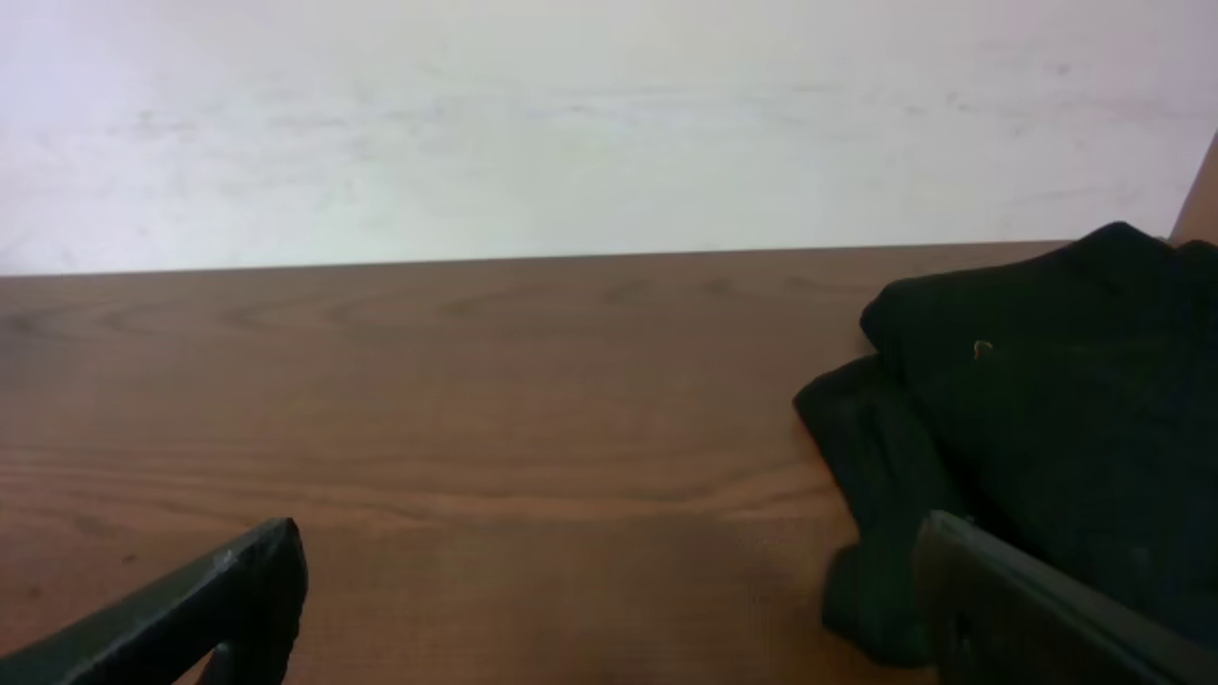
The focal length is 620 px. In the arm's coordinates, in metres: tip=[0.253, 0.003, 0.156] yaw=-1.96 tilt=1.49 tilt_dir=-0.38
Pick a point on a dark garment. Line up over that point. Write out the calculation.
Dark garment: pixel (1024, 415)
Going straight down, the gripper lands: below the image
Error right in the image ≈ 0.189 m
Error up in the image ≈ 0.168 m
Image right, in the arm's axes = (cos(yaw), sin(yaw)) = (cos(-1.96), sin(-1.96)) = (-0.379, -0.925)
Image up, in the arm's axes = (-sin(yaw), cos(yaw)) = (0.925, -0.379)
Move = error right × image right + error up × image up = 0.189 × (-0.379, -0.925) + 0.168 × (0.925, -0.379) = (0.084, -0.238) m
New position = tip + move = (0.253, 0.003) + (0.084, -0.238) = (0.337, -0.235) m
Distance to move = √(0.084² + (-0.238)²) = 0.252 m
Already lined up (within 0.02 m)? 0.252 ≥ 0.02, so no
